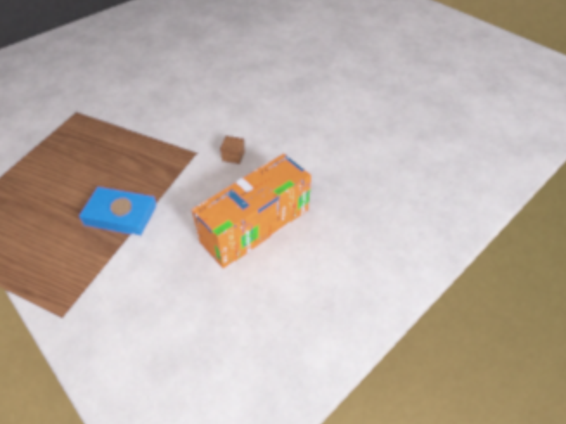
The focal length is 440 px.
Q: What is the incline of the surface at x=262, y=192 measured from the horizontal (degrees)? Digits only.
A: 1
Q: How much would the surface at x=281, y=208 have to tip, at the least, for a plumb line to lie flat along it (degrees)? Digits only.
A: 0
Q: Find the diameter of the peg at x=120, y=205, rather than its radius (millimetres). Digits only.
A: 31
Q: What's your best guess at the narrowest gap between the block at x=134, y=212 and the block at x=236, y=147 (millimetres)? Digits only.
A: 141
